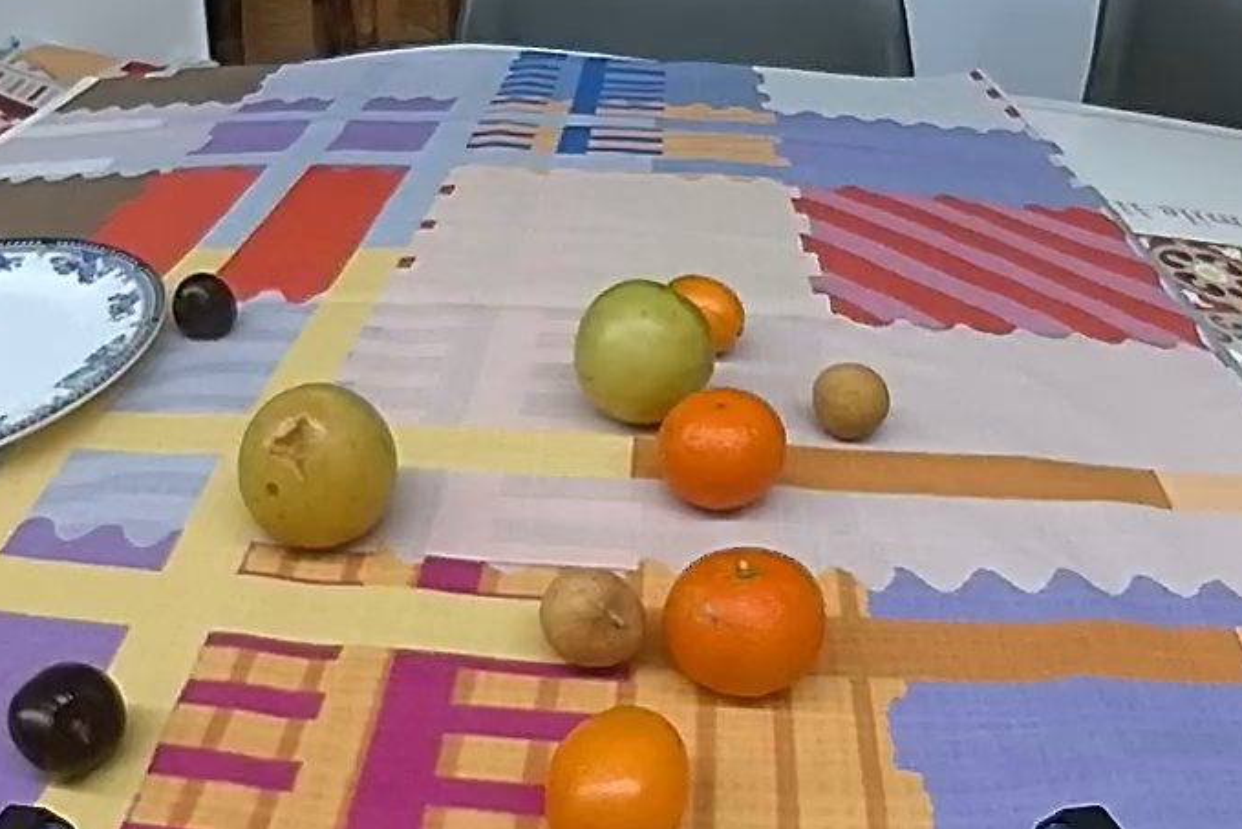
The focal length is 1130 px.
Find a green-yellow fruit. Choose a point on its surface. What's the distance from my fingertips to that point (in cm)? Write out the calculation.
Where the fingertips would meet: at (563, 792), depth ≈ 12.9 cm
Green-yellow fruit: at (317, 445), depth ≈ 31.5 cm
Forward = object depth - fingertip depth = 31.5 - 12.9 = 18.6 cm
Right of the fingertips ≈ -6.8 cm
Down from the fingertips ≈ -4.6 cm
Total distance = √(forward² + right² + down²) = √(18.6² + (-6.8)² + (-4.6)²) = 20.3 cm
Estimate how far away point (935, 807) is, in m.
0.26
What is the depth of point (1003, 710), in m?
0.28
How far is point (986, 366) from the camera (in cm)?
43.8
